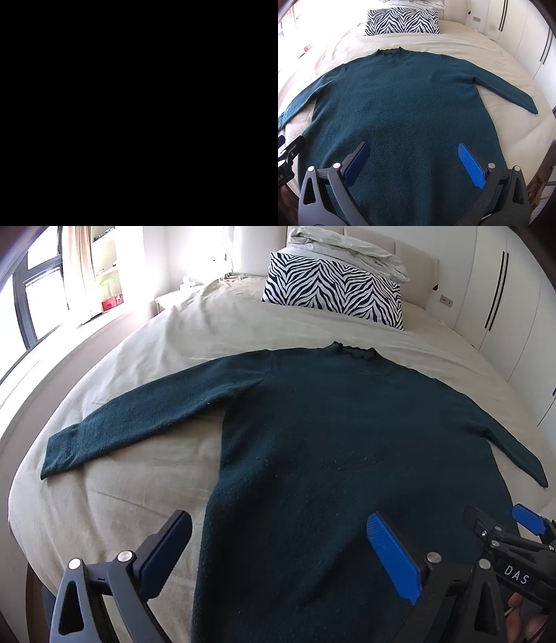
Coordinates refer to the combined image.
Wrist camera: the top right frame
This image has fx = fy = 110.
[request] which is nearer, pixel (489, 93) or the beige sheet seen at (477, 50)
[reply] pixel (489, 93)
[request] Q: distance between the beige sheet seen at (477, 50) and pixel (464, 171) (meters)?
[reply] ~0.598 m
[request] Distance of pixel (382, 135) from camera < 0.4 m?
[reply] yes
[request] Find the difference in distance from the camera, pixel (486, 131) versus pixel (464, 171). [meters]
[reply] ~0.037 m
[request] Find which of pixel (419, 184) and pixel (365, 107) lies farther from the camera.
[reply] pixel (365, 107)
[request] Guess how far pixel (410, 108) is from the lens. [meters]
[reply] ~0.222 m
